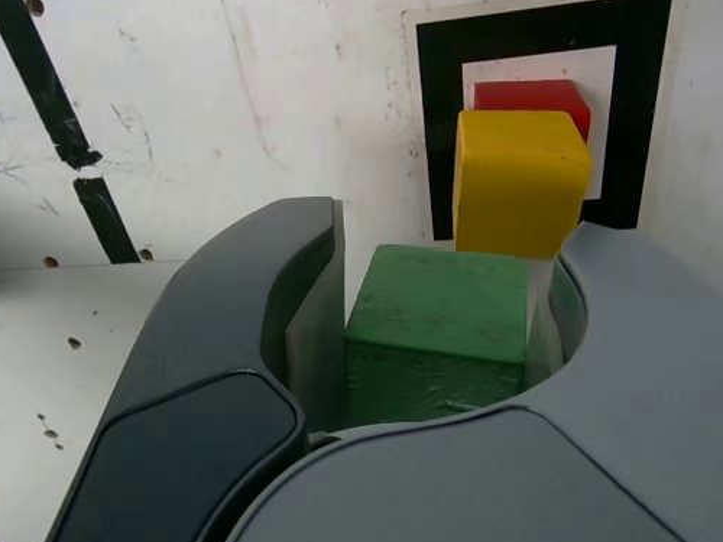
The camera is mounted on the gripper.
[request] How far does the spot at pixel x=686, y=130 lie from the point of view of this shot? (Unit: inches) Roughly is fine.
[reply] Roughly 10 in.
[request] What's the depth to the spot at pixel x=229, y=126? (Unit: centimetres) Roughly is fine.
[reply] Estimated at 27 cm.
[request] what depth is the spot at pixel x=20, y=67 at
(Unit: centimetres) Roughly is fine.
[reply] Maybe 26 cm.
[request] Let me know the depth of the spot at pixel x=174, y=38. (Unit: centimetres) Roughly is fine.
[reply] Approximately 25 cm.
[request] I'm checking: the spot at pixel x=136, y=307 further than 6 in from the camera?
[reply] Yes.
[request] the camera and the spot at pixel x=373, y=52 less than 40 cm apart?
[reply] Yes.
